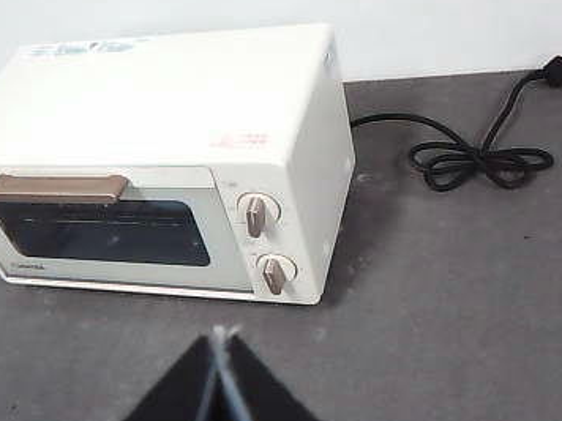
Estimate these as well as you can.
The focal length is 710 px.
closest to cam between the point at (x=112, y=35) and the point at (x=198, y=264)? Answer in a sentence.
The point at (x=198, y=264) is the nearer one.
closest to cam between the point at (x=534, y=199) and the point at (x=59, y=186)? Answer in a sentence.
The point at (x=59, y=186) is the nearer one.
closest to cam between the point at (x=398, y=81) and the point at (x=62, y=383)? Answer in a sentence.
The point at (x=62, y=383) is the nearer one.
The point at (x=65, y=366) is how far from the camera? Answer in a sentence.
The point at (x=65, y=366) sits about 0.696m away.
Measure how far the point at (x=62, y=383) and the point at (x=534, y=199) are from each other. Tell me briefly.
Around 0.510m, point to point.
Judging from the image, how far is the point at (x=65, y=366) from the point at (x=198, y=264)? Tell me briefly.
Looks like 0.176m.
